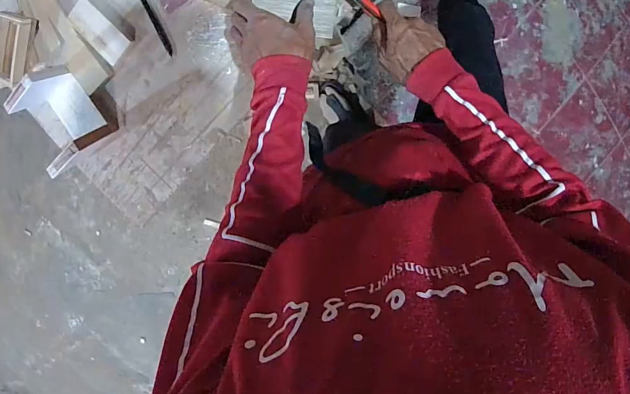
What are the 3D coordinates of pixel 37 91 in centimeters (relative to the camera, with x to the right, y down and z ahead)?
(-50.1, -17.5, 56.0)

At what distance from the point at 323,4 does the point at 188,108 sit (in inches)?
10.13

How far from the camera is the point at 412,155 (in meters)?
0.428

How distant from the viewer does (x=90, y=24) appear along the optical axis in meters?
0.499

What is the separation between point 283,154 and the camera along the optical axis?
406 millimetres

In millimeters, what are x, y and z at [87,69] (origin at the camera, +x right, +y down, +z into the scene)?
(-364, -194, 529)

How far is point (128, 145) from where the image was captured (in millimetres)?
599

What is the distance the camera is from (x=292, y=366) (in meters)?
0.222

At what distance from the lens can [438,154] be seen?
17.12 inches

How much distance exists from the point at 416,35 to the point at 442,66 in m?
0.049

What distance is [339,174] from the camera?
479 millimetres

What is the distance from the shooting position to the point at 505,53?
1.050m

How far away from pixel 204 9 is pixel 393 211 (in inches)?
15.76

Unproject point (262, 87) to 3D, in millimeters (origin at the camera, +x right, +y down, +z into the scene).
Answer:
(-58, -122, 425)

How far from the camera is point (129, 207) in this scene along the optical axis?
645mm

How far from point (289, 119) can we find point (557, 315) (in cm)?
31.5
